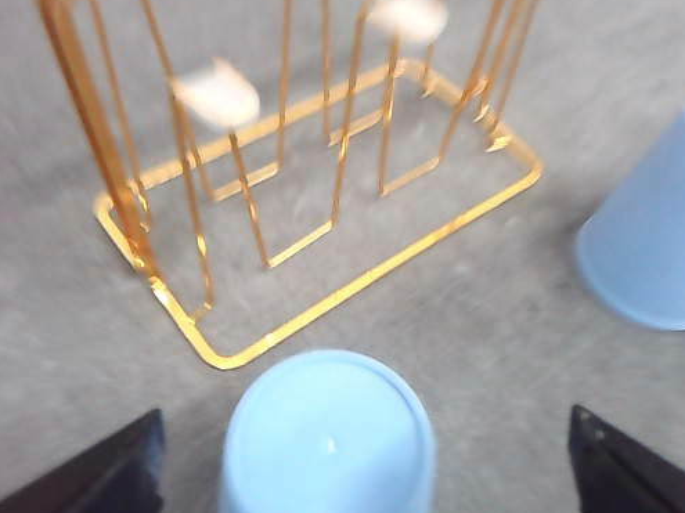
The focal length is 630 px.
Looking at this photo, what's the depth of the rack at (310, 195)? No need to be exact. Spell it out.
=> Fourteen inches
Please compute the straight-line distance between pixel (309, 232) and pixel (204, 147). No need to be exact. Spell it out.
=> Four inches
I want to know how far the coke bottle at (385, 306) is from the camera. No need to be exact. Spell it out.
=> Not found
